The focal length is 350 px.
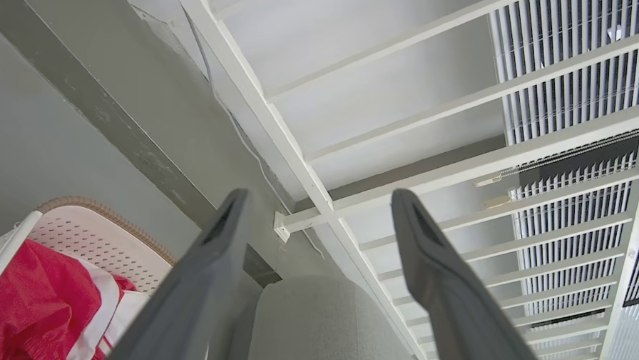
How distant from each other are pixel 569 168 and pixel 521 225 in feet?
0.741

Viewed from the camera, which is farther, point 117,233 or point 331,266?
point 331,266

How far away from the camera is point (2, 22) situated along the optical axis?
1.632 feet

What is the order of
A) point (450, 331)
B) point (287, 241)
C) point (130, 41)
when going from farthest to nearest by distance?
1. point (287, 241)
2. point (130, 41)
3. point (450, 331)

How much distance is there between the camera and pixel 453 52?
916mm

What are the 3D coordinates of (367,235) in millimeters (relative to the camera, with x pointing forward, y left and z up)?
(1296, -179, -204)

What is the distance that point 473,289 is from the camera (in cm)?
7.1

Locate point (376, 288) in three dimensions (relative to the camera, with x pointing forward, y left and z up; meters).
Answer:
(1.247, -0.206, -0.388)

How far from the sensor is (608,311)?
123.2cm

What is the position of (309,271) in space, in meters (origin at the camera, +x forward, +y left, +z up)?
(1.173, 0.031, -0.307)

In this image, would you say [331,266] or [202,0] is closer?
[202,0]

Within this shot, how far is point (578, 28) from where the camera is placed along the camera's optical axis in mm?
697

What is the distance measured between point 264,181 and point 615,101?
2.977 ft

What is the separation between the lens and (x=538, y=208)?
1.040 m

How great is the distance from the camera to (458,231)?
1212mm

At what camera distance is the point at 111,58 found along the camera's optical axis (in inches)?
24.38

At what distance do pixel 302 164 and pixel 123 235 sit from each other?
1.542 feet

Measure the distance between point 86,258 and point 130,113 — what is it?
26.8cm

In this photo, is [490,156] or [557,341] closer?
[490,156]

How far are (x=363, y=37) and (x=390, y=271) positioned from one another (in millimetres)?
785

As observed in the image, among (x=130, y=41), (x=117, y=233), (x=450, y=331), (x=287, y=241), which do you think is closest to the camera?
(x=450, y=331)

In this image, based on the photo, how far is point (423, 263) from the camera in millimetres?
79

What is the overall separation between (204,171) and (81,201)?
38.3cm
